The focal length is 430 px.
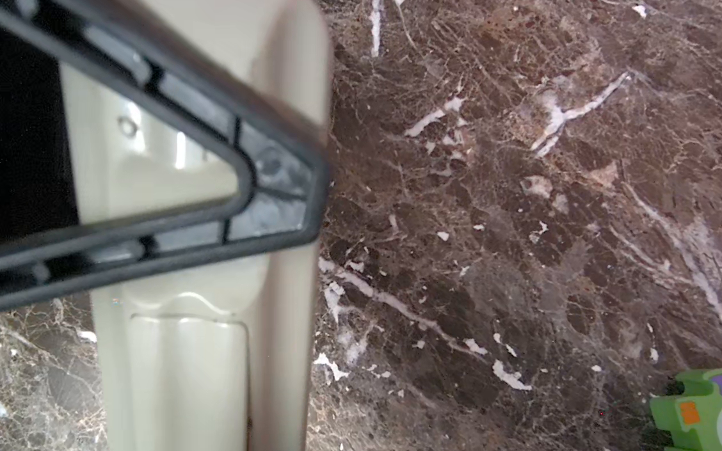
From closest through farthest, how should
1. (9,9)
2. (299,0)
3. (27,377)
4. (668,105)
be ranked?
1. (9,9)
2. (299,0)
3. (27,377)
4. (668,105)

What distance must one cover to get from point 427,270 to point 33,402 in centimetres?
24.3

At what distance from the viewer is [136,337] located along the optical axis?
7.9 centimetres

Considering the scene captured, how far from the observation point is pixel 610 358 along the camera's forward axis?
24.0cm

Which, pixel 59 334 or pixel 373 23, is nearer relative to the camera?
pixel 59 334

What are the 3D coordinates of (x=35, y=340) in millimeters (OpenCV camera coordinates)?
(-198, 65, 228)

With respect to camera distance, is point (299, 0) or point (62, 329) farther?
point (62, 329)

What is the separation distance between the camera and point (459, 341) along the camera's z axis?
239mm

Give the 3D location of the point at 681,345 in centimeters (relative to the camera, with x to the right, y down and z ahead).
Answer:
(16.1, 6.0, 24.3)

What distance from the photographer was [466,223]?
26.1 centimetres

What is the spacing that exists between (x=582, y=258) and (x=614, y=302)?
27 mm

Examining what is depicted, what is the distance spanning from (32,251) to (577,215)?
26.4cm

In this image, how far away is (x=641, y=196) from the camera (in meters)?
0.269

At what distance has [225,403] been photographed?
0.081 meters

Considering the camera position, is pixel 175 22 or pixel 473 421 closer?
pixel 175 22

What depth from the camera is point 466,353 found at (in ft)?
0.778

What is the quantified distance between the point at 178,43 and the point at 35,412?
25.6 cm

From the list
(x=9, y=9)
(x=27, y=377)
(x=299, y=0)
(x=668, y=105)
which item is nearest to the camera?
(x=9, y=9)

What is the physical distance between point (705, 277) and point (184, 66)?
0.284 metres

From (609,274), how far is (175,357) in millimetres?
242

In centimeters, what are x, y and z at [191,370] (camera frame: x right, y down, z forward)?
(-3.4, 2.8, 8.0)

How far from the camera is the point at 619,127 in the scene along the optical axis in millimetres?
283

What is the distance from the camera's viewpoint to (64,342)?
0.229m
